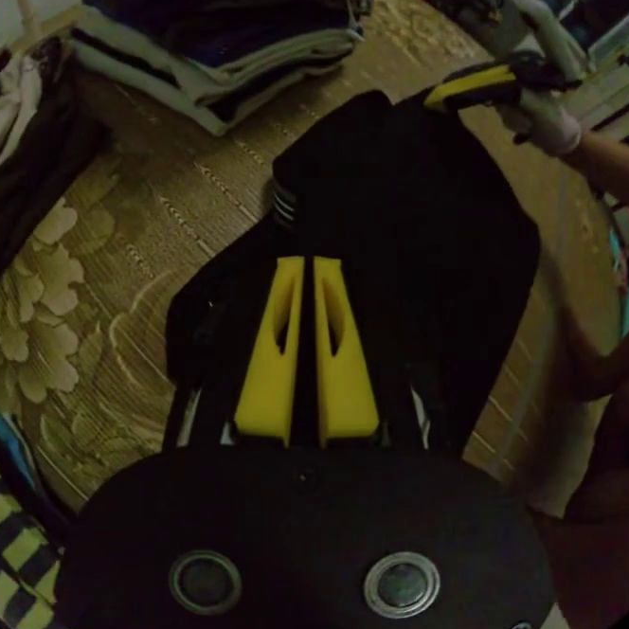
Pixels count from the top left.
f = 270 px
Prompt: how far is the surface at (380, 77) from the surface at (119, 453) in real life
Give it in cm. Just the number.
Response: 60.5

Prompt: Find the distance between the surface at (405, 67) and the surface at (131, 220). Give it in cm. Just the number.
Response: 53.8

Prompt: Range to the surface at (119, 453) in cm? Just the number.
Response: 18.2

